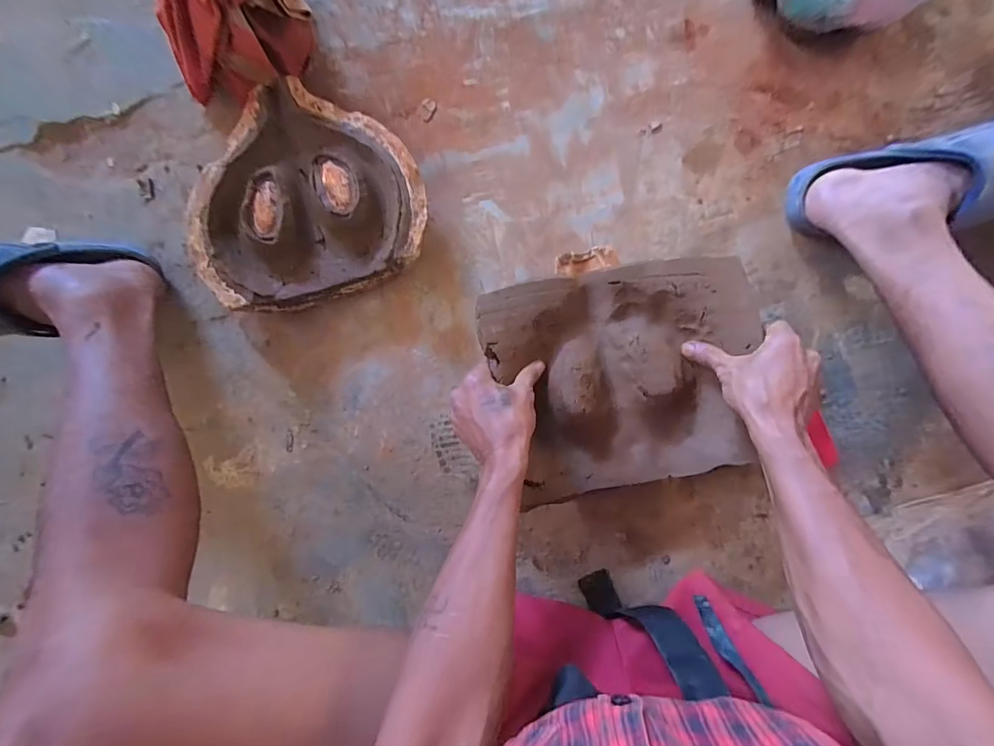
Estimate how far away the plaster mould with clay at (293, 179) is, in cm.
53.5
